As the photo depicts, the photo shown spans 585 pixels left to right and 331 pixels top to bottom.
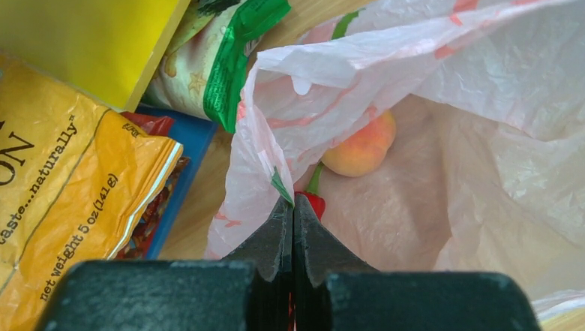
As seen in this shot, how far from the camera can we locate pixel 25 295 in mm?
208

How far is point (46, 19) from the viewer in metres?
0.297

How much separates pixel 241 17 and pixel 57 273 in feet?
0.858

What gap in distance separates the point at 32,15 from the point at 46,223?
0.216 meters

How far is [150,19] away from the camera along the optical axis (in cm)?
27.3

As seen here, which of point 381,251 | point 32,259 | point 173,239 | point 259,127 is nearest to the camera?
point 259,127

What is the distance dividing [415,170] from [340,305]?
327 millimetres

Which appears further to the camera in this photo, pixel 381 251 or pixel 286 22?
pixel 286 22

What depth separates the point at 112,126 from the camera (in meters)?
0.212

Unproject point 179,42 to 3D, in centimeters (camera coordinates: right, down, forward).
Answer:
(-10.6, -11.6, 30.5)

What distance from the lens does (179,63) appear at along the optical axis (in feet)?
0.979

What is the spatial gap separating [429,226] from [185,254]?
26.9cm

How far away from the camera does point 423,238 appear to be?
32.1cm

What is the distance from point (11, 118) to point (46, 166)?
3.9 centimetres

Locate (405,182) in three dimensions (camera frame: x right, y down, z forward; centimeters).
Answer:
(11.7, 1.7, 33.5)

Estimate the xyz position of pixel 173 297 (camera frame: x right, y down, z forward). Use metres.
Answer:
(-0.012, 0.013, 0.032)

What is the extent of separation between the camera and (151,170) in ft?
0.691

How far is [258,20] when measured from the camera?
0.336 metres

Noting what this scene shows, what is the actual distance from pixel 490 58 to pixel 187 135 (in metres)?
0.319

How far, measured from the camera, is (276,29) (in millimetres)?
408

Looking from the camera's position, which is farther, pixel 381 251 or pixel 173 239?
pixel 173 239

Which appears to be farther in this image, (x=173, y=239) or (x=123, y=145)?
(x=173, y=239)

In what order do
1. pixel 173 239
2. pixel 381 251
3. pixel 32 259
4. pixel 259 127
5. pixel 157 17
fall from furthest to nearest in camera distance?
pixel 173 239 → pixel 381 251 → pixel 157 17 → pixel 32 259 → pixel 259 127
